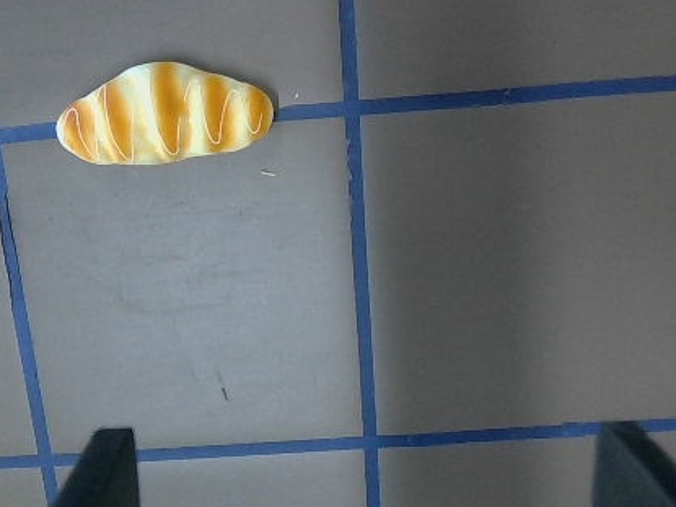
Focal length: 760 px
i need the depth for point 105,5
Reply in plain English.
About 47.8cm from the camera.
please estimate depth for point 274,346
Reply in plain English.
Approximately 53.6cm.
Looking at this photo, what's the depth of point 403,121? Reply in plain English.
The camera is 49.8cm from point 403,121.
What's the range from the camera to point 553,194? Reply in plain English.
Somewhere near 51.1cm.
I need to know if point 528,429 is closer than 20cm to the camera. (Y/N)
N
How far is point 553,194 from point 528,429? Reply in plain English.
My estimate is 17.1cm.
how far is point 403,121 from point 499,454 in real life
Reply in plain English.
Somewhere around 25.0cm.
